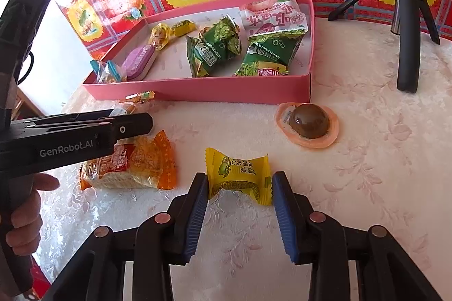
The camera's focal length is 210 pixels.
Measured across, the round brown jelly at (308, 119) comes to 28 mm.
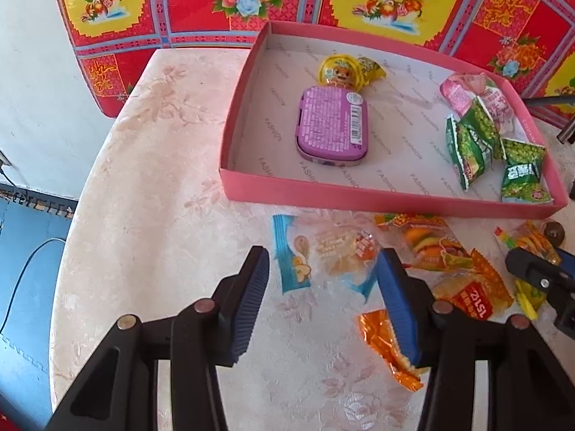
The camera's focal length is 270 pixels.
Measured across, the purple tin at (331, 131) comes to 47 mm.
